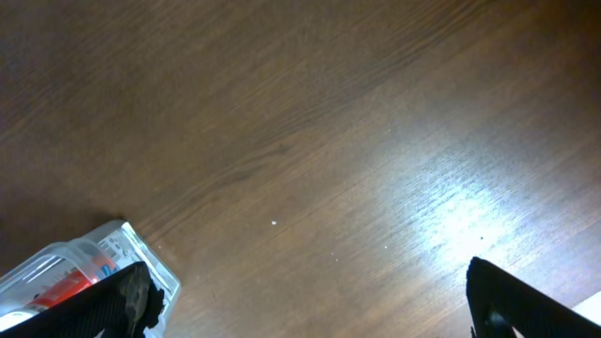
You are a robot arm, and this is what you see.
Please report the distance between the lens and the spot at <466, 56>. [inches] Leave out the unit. 12.8
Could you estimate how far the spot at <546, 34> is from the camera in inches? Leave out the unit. 12.8
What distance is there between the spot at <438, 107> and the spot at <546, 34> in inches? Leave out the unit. 5.4
